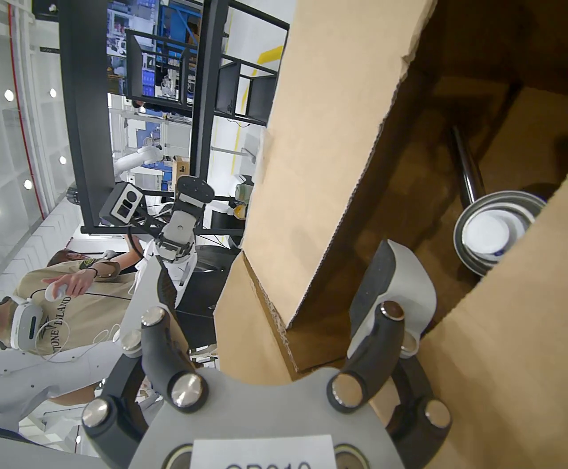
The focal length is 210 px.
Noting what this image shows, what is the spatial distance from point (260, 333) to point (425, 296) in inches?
6.03

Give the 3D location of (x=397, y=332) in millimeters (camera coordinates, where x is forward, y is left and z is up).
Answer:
(68, -38, -32)

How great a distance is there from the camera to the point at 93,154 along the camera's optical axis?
1.914 feet

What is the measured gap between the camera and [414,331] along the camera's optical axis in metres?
0.077

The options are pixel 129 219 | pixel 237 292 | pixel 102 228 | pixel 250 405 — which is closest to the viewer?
pixel 250 405

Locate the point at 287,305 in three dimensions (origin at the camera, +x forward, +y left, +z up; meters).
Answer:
(0.175, -0.005, -0.060)

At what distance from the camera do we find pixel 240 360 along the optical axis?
0.220 m

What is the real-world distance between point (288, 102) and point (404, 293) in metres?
0.144

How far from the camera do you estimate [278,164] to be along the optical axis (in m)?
0.169

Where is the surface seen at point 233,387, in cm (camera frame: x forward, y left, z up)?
(6.1, 1.4, -4.4)

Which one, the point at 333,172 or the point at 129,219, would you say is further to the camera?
the point at 129,219

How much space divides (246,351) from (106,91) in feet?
2.915

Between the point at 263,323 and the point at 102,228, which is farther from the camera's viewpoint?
the point at 102,228

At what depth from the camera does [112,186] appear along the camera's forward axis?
2.490ft

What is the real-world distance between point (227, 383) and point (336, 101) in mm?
131

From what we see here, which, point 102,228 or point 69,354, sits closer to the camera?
point 69,354

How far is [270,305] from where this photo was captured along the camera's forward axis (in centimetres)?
19.6

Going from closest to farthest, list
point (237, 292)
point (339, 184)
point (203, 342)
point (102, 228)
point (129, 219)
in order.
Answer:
point (339, 184)
point (237, 292)
point (129, 219)
point (102, 228)
point (203, 342)

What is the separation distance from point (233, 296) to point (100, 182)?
676mm

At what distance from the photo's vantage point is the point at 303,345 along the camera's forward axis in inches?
7.00

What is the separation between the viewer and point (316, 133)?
0.417 ft

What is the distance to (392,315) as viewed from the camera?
7.1 centimetres
